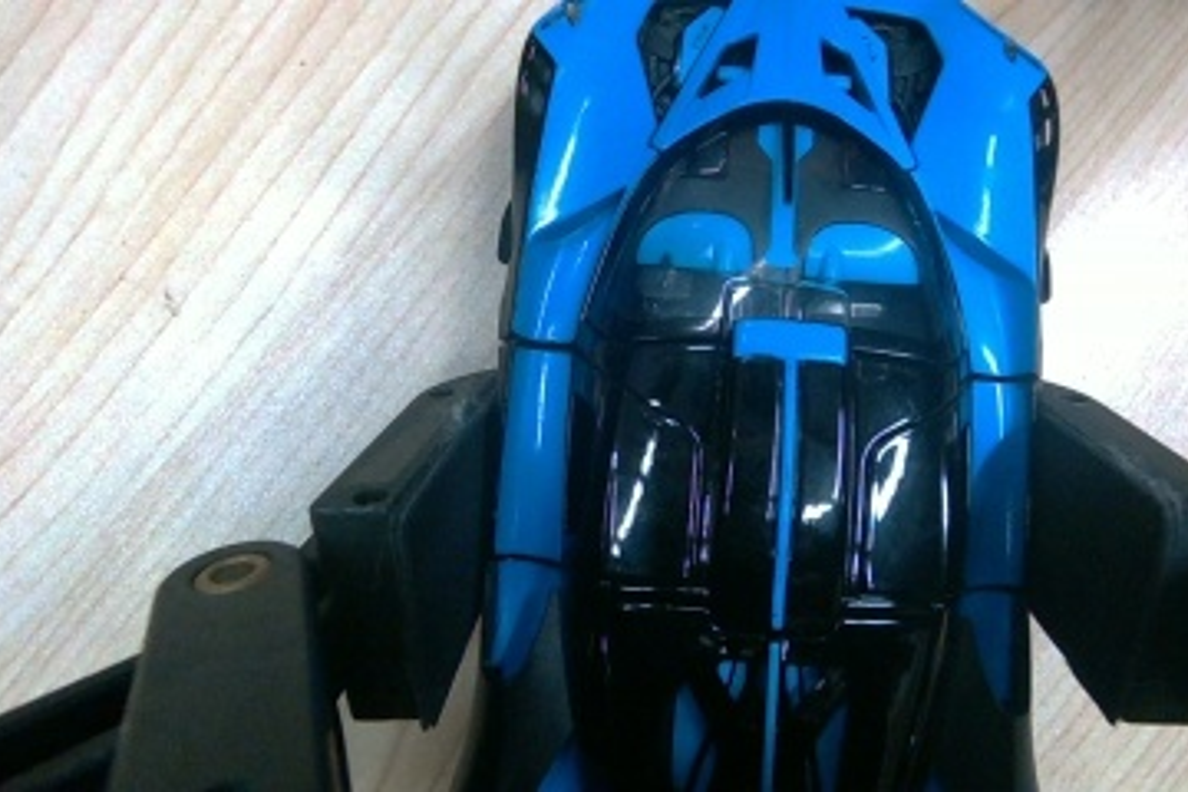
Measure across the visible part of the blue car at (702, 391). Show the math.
Actual span ~ 5.8 cm
Edge pixels: (508, 384), (1035, 403)
Span in pixels = sqrt((1035 - 508)**2 + (403 - 384)**2) = 527 px
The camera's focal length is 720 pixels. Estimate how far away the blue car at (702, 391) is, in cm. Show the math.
Depth = focal length * actual span / span in pixels = 720 * 5.8 / 527 = 7.9 cm
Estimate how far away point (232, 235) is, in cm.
11.0
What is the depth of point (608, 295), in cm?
7.6
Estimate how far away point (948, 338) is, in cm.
7.7
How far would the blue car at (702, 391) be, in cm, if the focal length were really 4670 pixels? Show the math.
Depth = focal length * actual span / span in pixels = 4670 * 5.8 / 527 = 51.4 cm
